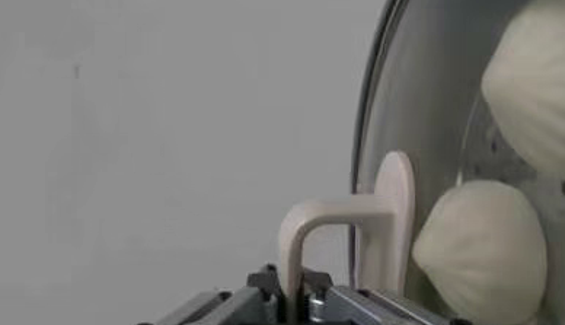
the camera and point (437, 214) more than 10 centimetres apart? Yes.
I want to know how far point (112, 162) is from point (123, 161). Tell me briefly. Point (112, 162) and point (123, 161) are 1.0 centimetres apart.
How far is point (47, 60) from me, looking through this camera? Tell me briefly. Measured from the camera, point (47, 60) is 45.6 centimetres away.
What's the camera's distance to point (112, 162)? Tell me briefly. From the lens, point (112, 162) is about 47.3 centimetres away.
Give me the direct distance from point (248, 6) to point (22, 255). Tell me briefly. Point (248, 6) and point (22, 255) are 34.0 centimetres apart.
What is the distance between point (47, 60) and point (21, 91), measured point to point? Tell me briefly. Taking depth into account, point (47, 60) and point (21, 91) are 4.0 centimetres apart.
How far back from the lens is point (21, 91)? Tell me briefly. Point (21, 91) appears at a camera distance of 45.8 centimetres.
camera to point (22, 255) distance pls
Tell me briefly. Point (22, 255) is at a depth of 47.7 centimetres.
